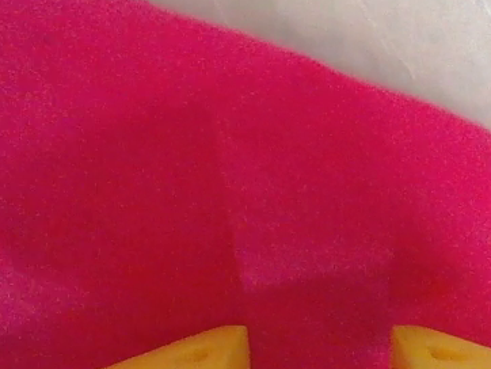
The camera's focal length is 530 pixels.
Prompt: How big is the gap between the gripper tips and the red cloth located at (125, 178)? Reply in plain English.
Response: The red cloth lies roughly 4.5 cm from the fingertips.

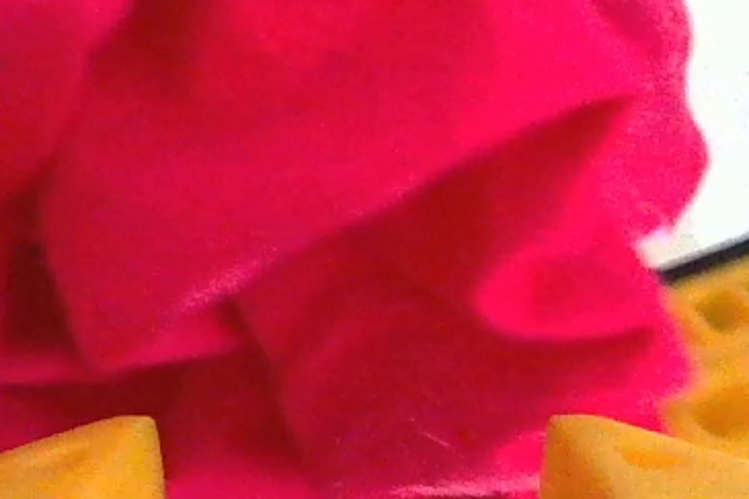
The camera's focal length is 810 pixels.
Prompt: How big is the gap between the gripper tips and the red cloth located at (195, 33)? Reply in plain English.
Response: The red cloth lies roughly 5.2 cm from the fingertips.

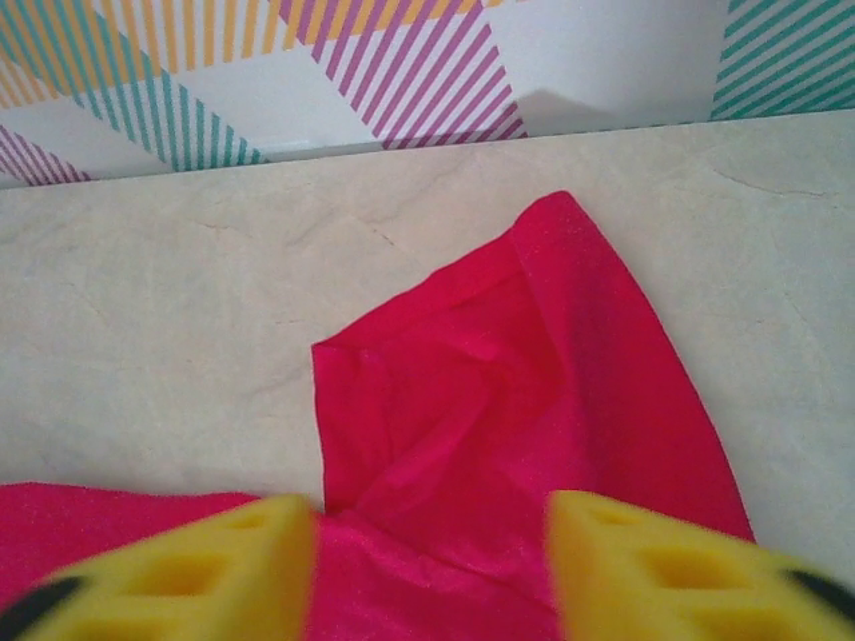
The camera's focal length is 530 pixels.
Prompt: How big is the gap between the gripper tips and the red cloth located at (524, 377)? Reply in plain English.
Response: The red cloth located at (524, 377) lies roughly 14.9 cm from the fingertips.

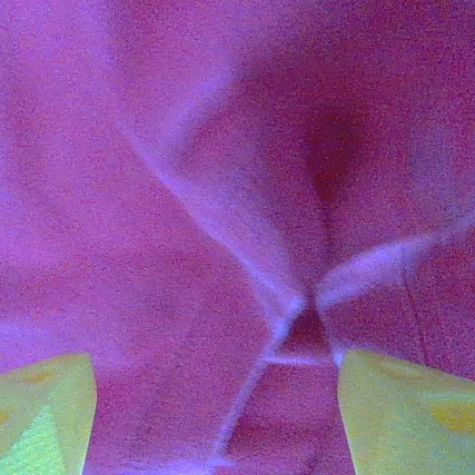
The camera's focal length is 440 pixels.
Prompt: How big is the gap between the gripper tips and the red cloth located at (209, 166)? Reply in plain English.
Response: The red cloth lies roughly 5.1 cm from the fingertips.

